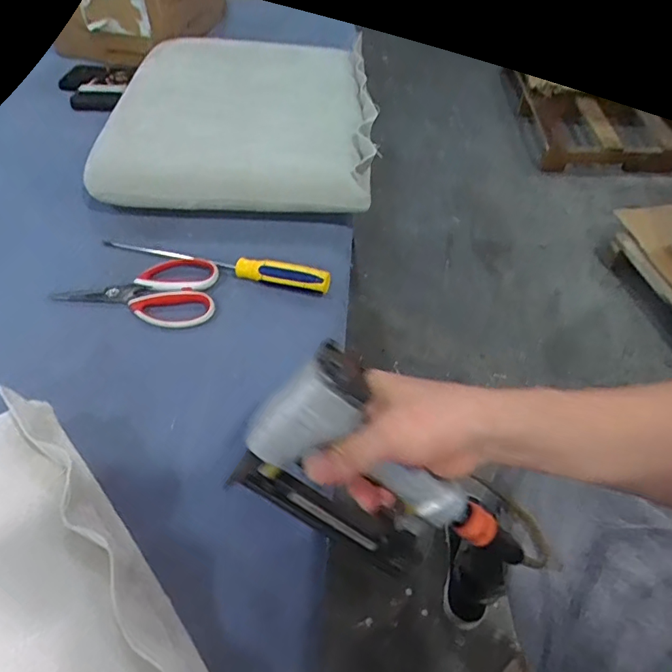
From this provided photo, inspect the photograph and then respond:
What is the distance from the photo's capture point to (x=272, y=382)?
1.700ft

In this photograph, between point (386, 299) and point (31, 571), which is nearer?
point (31, 571)

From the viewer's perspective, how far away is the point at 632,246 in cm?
147.1

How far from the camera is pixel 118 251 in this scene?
616mm

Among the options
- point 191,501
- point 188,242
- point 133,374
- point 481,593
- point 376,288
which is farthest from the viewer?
point 376,288

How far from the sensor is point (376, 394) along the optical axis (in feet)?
1.172

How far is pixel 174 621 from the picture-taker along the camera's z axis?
14.02 inches

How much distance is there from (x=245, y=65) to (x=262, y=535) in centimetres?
77.0

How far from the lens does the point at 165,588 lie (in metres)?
0.375

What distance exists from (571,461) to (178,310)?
420mm

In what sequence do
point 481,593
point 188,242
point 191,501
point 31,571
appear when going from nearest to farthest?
point 31,571
point 191,501
point 188,242
point 481,593

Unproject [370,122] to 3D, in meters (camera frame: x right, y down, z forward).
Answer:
(0.051, -0.311, 0.724)

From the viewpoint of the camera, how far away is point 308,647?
0.370 m

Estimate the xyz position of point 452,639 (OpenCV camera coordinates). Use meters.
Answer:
(0.238, 0.619, 1.012)

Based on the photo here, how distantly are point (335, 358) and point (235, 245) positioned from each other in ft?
1.189

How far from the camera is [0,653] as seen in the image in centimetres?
30.2

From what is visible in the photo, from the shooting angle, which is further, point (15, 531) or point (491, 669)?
point (491, 669)

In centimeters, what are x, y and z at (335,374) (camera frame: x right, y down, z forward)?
(0.0, 2.5, 32.4)

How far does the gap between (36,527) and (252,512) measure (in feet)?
0.519

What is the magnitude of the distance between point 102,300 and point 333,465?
1.218ft

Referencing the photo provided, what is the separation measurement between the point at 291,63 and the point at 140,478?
0.694 meters

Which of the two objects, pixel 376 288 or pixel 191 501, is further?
pixel 376 288

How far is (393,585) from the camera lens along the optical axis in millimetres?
1009
